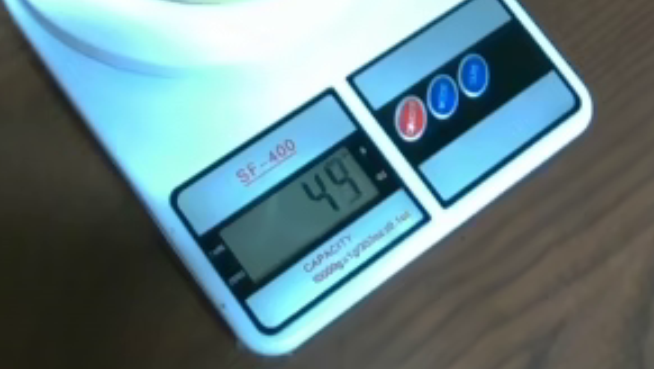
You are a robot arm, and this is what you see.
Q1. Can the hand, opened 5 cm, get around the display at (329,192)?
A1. yes

